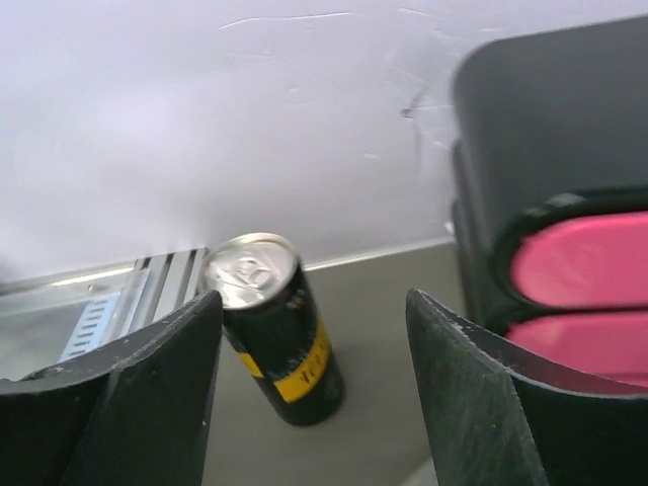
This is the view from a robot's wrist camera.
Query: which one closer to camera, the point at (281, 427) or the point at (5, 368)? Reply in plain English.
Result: The point at (281, 427), by the look of it.
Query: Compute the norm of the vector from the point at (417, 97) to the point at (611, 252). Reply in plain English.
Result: Close to 0.269 m.
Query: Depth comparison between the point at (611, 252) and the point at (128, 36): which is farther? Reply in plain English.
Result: Probably the point at (128, 36).
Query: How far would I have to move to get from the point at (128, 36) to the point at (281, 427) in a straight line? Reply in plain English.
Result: Just about 0.340 m.
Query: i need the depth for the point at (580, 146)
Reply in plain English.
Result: It's roughly 0.163 m from the lens.
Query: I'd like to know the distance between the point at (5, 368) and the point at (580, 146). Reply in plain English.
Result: About 0.511 m apart.
